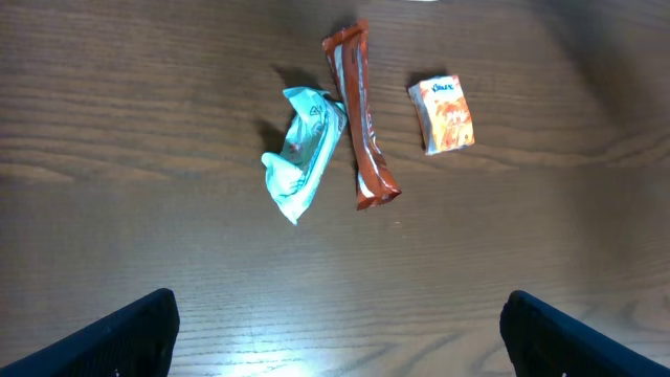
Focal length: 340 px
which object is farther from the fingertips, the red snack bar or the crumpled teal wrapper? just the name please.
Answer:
red snack bar
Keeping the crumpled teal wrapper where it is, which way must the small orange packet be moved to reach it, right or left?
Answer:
left
